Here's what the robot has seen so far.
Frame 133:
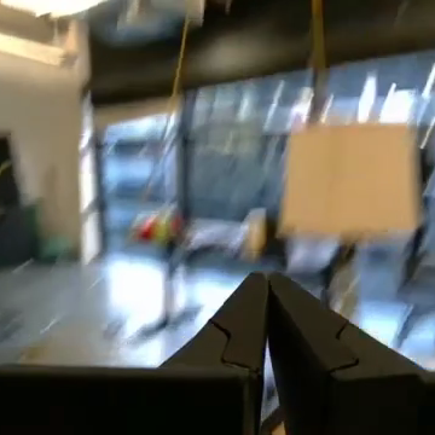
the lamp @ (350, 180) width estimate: 9 inches
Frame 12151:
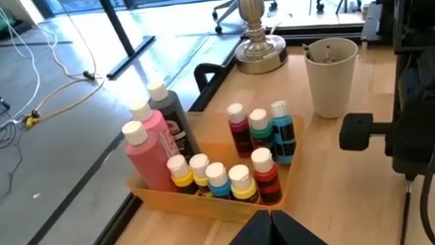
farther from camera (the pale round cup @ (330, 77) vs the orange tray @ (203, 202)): the pale round cup
